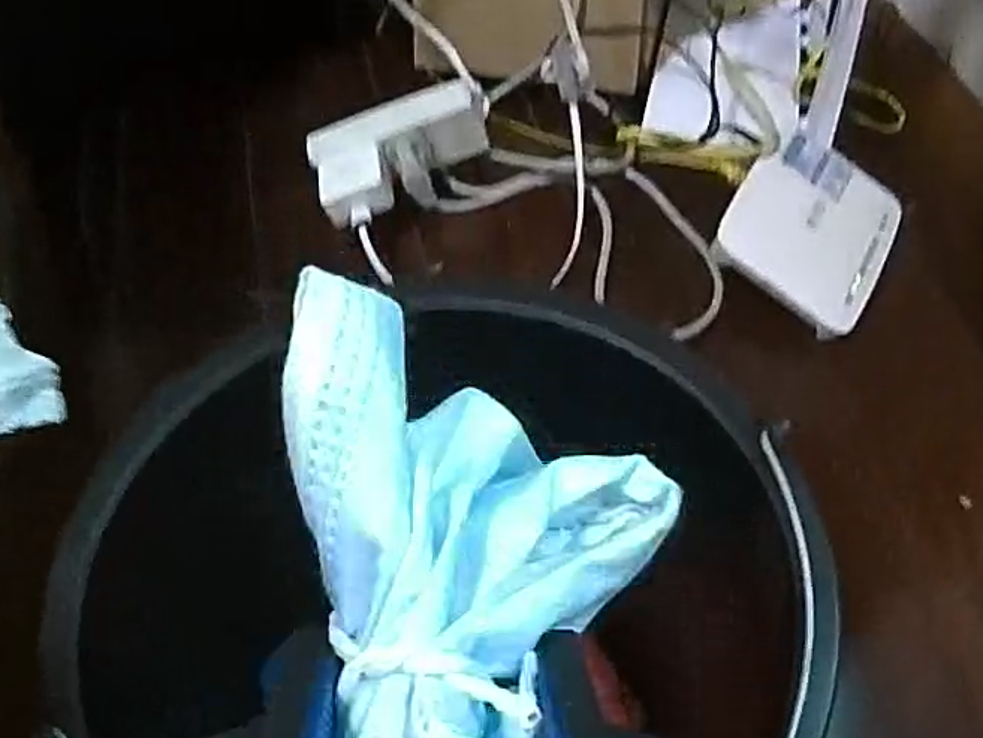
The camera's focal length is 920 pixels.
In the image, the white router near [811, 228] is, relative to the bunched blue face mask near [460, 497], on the right.
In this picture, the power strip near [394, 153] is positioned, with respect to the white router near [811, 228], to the left.
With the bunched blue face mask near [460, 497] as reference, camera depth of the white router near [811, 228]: farther.
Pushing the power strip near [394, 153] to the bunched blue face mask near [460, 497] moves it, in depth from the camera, closer
